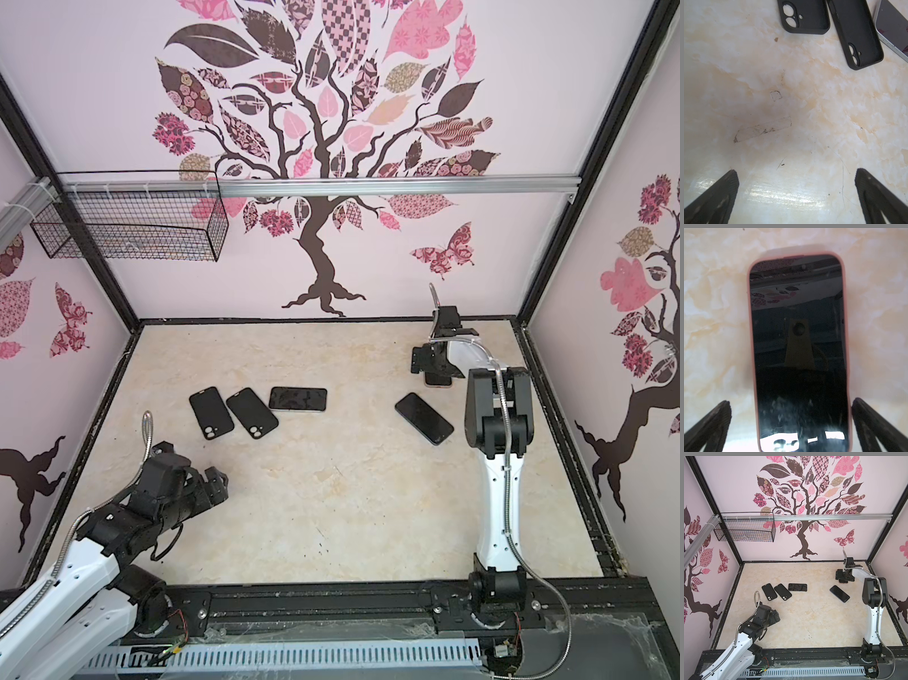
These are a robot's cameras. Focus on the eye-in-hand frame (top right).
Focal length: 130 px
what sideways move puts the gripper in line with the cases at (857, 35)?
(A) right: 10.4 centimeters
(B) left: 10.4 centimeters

(A)

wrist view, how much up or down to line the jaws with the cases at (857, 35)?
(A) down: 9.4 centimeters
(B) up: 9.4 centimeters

(B)

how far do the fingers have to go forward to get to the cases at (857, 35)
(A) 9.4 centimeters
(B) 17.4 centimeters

(B)

